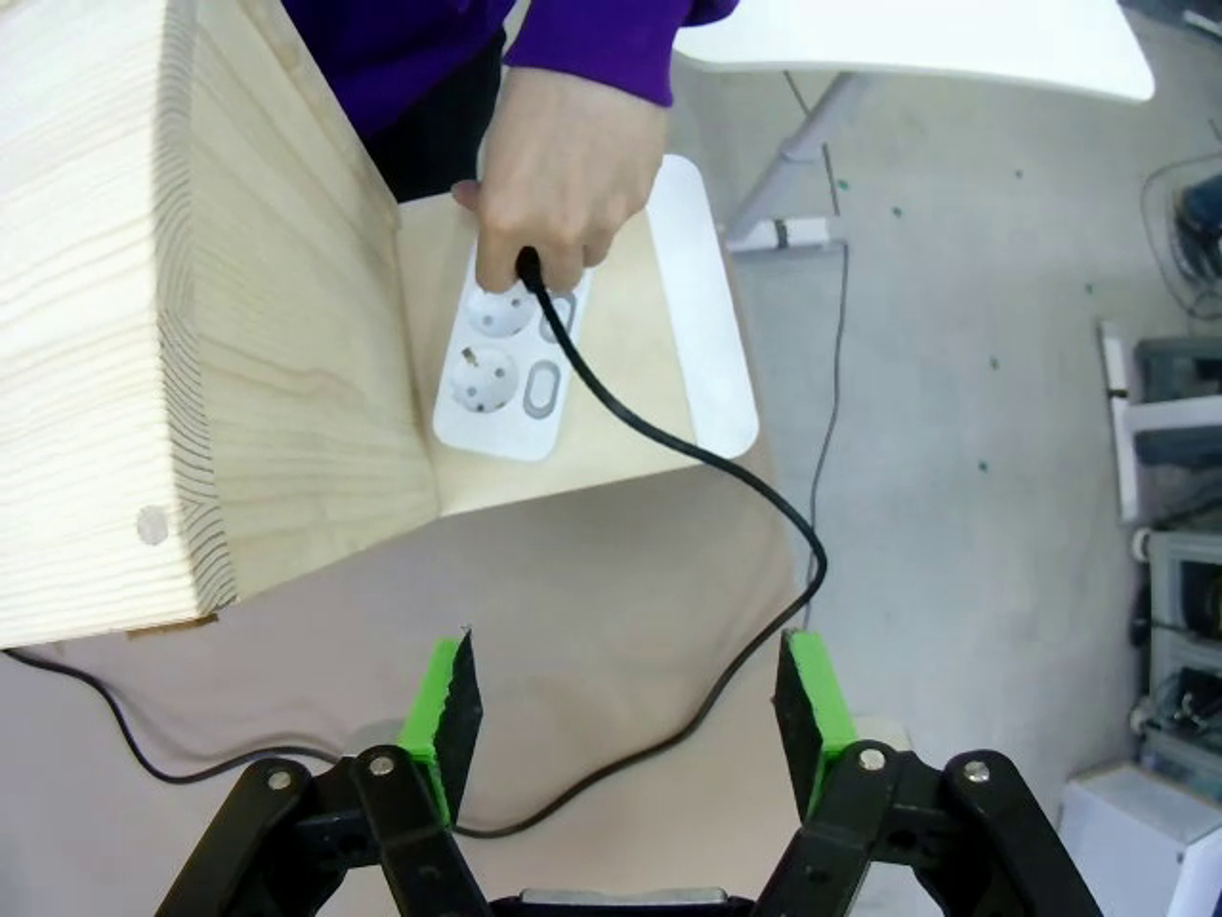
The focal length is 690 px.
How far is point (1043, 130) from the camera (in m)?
1.45
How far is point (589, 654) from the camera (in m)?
0.46
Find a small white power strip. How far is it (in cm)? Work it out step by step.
Position in the image: (506, 373)
Edges: (449, 345), (570, 372)
Size in pixels = √((570 - 449)² + (372 - 345)²) = 124 px
Physical size ≈ 7.1 cm
Depth = focal length · physical size / size in pixels = 690 · 7.1 / 124 = 39.5 cm
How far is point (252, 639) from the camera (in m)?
0.45
